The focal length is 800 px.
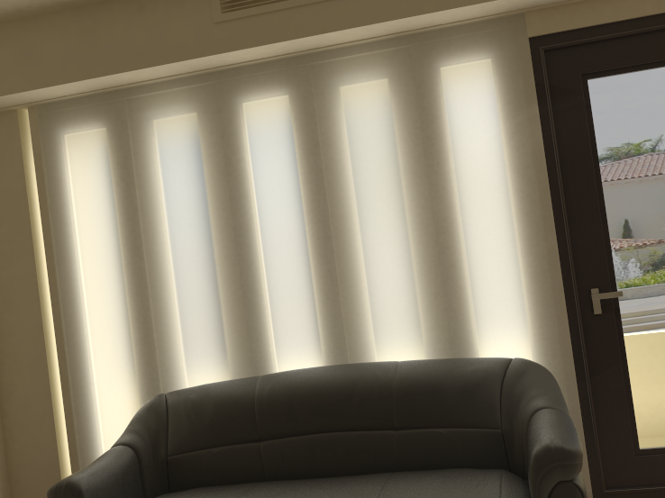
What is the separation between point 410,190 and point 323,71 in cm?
81

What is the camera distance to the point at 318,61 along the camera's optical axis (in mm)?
4315

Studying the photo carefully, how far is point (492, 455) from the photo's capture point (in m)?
3.70

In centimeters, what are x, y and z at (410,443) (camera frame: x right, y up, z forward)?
(37, -92, 378)

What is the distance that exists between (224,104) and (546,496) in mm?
2637

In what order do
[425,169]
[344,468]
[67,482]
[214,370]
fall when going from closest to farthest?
[67,482] < [344,468] < [425,169] < [214,370]

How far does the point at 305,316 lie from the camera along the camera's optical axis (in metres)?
4.35

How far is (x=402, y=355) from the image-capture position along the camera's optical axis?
423cm

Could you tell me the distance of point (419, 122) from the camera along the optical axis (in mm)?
4196

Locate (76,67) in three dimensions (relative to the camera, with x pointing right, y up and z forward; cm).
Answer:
(-139, 99, 433)

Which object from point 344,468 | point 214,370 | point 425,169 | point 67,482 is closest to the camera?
point 67,482

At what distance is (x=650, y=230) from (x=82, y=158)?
3147mm

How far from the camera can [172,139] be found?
14.8 feet

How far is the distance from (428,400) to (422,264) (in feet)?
2.49

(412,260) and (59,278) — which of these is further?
(59,278)

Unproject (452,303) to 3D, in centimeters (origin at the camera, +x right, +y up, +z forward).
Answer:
(63, -28, 417)

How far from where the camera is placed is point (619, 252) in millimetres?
4049

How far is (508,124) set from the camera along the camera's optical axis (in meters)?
4.09

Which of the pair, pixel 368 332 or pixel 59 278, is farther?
pixel 59 278

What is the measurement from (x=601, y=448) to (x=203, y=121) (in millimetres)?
2746

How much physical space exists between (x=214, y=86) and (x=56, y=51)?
2.84 ft

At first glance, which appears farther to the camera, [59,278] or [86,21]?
[59,278]

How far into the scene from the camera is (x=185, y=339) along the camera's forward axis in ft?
14.8
